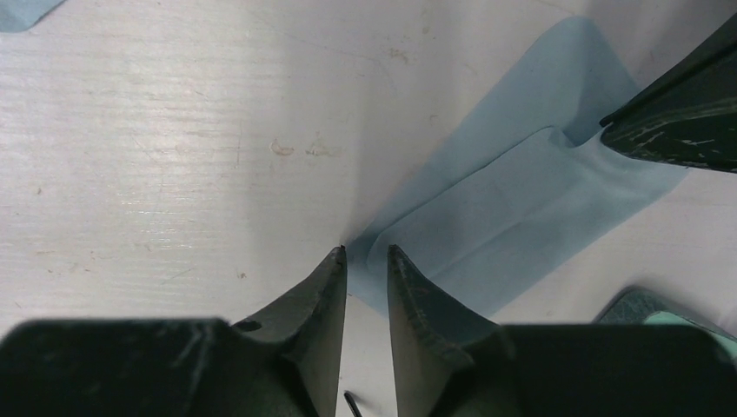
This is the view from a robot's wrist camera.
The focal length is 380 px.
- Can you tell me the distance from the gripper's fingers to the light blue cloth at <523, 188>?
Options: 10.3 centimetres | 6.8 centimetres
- 6.8 centimetres
